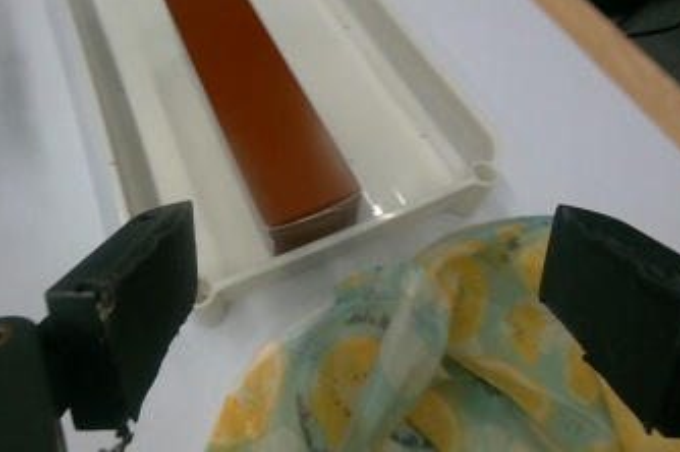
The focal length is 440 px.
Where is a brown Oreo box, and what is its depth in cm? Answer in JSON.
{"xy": [300, 182], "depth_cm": 20.8}
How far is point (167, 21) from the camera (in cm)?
33.5
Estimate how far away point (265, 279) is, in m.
0.22
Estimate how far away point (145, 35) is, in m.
0.33
